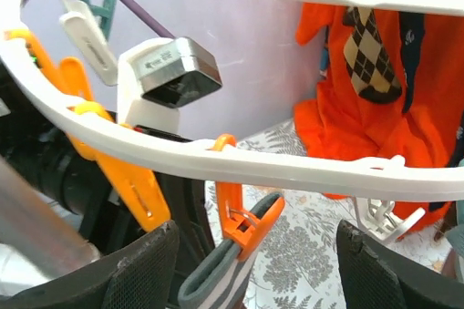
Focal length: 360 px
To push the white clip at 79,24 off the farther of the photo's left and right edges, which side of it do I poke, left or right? Left
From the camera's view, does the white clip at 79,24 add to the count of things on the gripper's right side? No
